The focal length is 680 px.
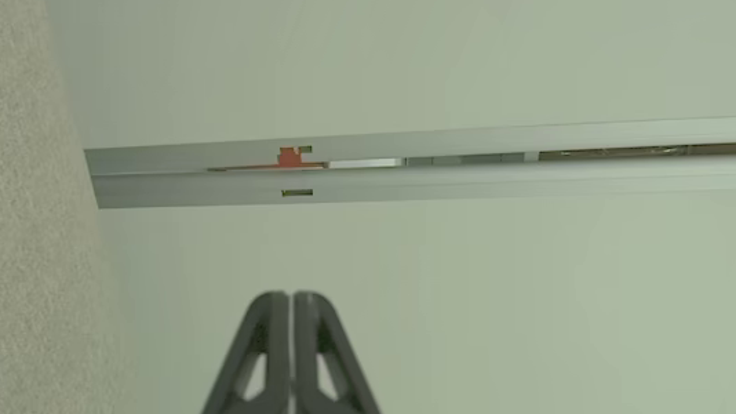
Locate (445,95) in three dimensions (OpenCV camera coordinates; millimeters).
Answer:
(77, -113, 723)

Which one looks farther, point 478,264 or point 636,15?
point 478,264

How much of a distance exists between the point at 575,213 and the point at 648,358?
0.838 ft

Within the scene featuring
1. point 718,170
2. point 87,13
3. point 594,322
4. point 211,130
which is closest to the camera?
point 87,13

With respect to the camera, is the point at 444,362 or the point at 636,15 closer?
the point at 636,15

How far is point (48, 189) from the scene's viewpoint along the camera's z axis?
12.97 inches

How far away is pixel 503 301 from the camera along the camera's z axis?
85.0cm

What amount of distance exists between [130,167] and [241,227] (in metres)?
0.142

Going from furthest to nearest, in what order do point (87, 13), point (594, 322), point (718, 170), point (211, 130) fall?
point (594, 322), point (718, 170), point (211, 130), point (87, 13)

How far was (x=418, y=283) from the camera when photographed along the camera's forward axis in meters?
0.825

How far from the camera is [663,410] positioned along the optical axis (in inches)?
37.95

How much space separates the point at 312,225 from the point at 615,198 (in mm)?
342

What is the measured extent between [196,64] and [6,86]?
0.404 meters

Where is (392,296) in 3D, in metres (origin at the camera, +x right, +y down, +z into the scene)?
(0.029, 0.109, 0.828)

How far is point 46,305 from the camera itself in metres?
0.314

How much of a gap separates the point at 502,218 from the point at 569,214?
0.077 metres

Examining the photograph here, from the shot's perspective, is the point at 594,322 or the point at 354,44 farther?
the point at 594,322

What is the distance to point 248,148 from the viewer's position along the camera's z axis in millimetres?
727

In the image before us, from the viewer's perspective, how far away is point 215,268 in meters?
0.789

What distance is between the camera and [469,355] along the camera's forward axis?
883 millimetres

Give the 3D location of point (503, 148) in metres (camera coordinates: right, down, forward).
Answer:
(0.143, -0.061, 0.758)

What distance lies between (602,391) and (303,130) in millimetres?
550

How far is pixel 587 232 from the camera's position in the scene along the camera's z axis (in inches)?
32.28
